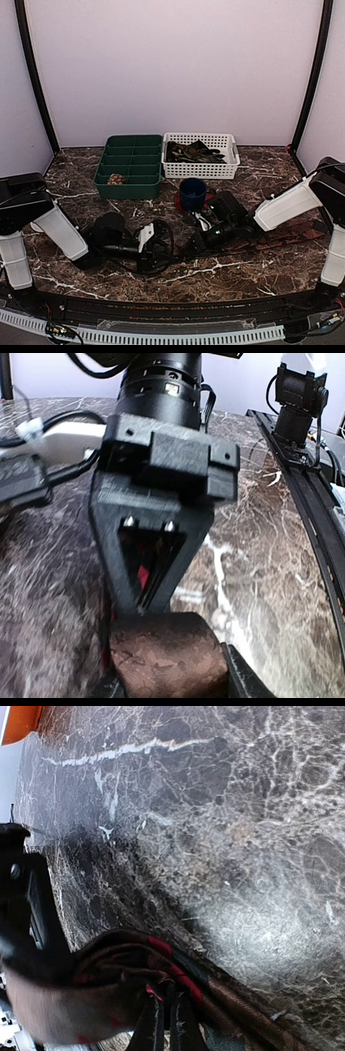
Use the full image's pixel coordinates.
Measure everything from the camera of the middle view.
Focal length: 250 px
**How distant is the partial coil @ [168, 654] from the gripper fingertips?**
Approx. 1.6cm.

